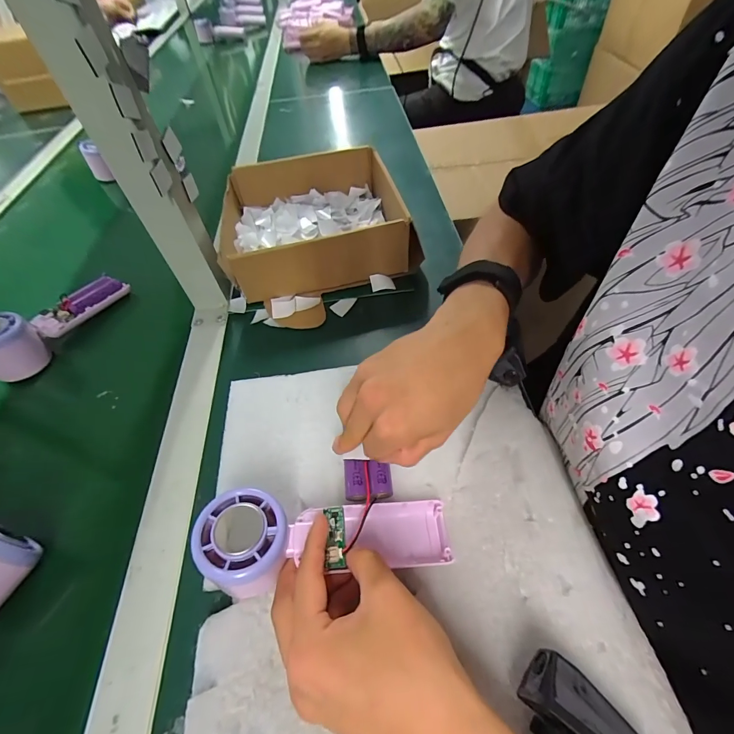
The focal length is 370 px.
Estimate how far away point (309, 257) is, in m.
0.442
